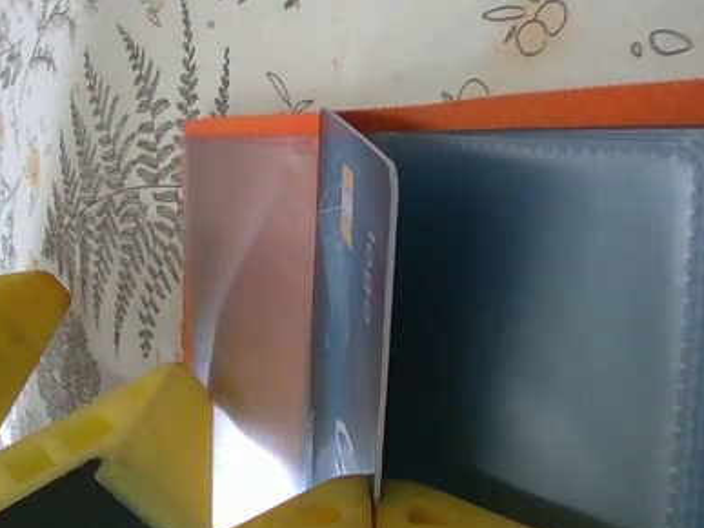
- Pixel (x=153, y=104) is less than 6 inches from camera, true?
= no
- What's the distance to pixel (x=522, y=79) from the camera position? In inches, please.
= 3.9
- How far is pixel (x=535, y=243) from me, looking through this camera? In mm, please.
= 79
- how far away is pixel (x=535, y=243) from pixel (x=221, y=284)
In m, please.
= 0.092
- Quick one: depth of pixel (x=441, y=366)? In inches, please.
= 3.7
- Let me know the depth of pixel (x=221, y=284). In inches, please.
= 6.2
